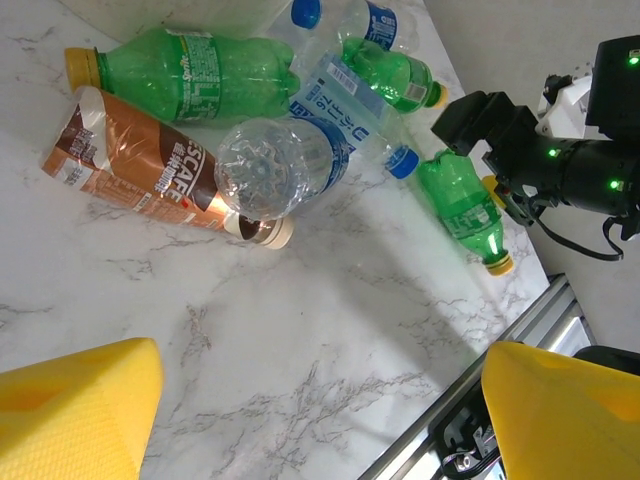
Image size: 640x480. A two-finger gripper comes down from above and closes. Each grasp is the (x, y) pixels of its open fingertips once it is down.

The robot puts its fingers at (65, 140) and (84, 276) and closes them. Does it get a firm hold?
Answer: No

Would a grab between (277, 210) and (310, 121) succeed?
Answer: No

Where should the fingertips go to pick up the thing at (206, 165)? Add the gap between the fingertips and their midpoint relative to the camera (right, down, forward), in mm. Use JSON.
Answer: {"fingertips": [[220, 123], [313, 211]], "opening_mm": 82, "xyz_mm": [-32, -45, 255]}

